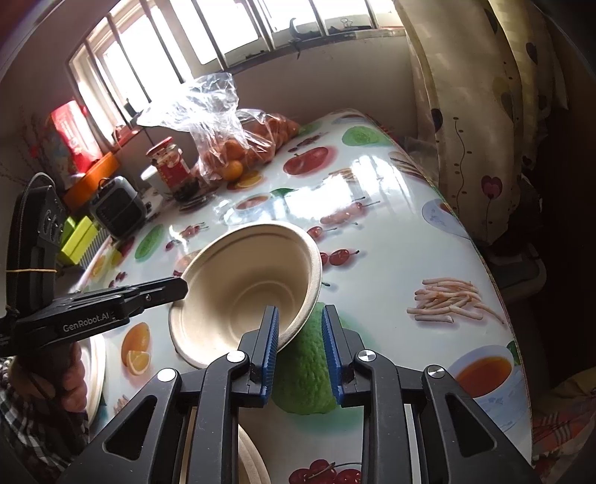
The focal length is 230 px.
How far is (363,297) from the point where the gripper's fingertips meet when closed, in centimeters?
6.7

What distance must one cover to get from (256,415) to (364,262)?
15.4 cm

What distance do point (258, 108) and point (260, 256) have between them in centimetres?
51.0

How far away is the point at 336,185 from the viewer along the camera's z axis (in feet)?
0.920

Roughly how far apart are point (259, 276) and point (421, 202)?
178mm

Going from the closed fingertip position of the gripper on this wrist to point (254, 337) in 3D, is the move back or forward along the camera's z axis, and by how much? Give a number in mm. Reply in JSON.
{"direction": "back", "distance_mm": 35}

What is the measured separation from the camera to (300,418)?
0.128 m

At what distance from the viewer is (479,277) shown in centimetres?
14.0

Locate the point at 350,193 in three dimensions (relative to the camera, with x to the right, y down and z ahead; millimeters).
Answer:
(63, -70, 259)

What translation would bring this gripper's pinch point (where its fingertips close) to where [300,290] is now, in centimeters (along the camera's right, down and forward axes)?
(0.1, -0.7, 5.1)

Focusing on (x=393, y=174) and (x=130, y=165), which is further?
(x=130, y=165)

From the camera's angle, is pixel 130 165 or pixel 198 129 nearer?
pixel 198 129

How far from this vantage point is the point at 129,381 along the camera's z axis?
7.26 inches

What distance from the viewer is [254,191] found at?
1.156ft

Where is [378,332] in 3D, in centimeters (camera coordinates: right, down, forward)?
(5.8, 5.6, 15.0)

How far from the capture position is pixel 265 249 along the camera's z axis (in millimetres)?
199

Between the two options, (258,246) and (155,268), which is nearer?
(258,246)

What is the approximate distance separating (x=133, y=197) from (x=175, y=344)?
1.481 feet

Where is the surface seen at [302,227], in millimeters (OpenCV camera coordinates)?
(5, -29, 255)

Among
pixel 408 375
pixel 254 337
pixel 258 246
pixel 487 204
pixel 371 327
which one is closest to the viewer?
pixel 408 375

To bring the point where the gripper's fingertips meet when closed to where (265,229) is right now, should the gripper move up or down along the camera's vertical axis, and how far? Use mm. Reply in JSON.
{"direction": "up", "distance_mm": 57}

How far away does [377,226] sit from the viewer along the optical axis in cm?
21.3

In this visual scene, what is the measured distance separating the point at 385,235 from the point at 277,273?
0.345 feet

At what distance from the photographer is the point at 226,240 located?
202 mm

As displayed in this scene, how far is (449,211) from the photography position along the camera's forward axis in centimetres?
19.8

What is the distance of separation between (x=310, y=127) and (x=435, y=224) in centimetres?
40.5

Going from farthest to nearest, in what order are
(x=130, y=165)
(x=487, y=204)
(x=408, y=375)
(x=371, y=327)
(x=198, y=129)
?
(x=130, y=165) > (x=198, y=129) > (x=487, y=204) > (x=371, y=327) > (x=408, y=375)
